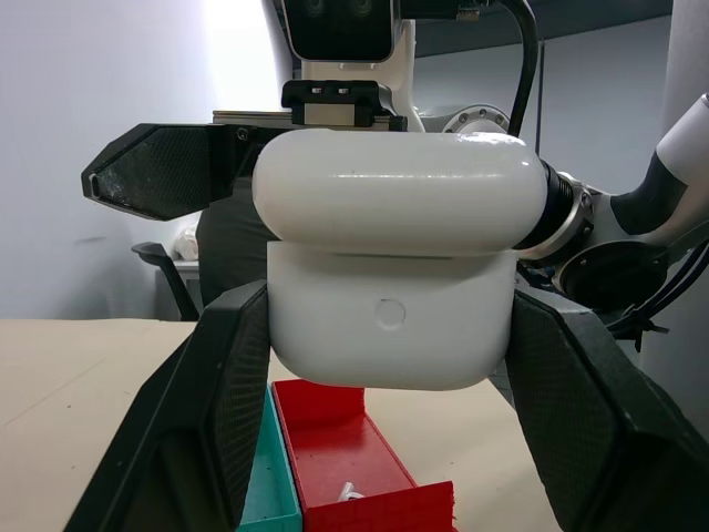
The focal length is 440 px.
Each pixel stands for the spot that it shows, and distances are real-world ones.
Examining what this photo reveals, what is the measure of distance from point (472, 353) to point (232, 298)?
4.8 centimetres

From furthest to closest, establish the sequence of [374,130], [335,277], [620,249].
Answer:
[620,249] > [374,130] > [335,277]

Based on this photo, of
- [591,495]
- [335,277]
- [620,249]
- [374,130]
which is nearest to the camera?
[591,495]

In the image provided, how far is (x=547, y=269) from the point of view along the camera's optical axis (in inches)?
12.01

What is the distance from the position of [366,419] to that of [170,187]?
1.008 feet

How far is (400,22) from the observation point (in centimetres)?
15.4

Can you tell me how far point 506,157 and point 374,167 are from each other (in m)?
0.023

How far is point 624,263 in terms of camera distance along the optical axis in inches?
11.01

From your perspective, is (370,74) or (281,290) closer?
(281,290)

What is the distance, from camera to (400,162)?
0.246 ft

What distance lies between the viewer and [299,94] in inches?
6.25

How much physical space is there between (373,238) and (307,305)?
0.069 feet

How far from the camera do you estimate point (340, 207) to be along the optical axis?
7.5 cm

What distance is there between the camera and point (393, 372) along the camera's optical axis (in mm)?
87

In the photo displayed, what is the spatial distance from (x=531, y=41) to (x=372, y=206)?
126 millimetres

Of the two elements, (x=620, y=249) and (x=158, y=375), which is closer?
(x=158, y=375)

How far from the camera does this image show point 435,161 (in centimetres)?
7.5

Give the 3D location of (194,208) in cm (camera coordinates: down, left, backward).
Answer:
(-1.9, 4.8, -13.2)

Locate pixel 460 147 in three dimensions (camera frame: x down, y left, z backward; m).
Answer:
(-0.022, -0.019, -0.077)

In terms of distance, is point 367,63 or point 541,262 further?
point 541,262

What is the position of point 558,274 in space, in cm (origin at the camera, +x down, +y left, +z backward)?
(0.3, -14.4, -30.1)

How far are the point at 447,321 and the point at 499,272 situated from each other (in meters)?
0.014

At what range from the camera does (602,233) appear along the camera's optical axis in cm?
28.5
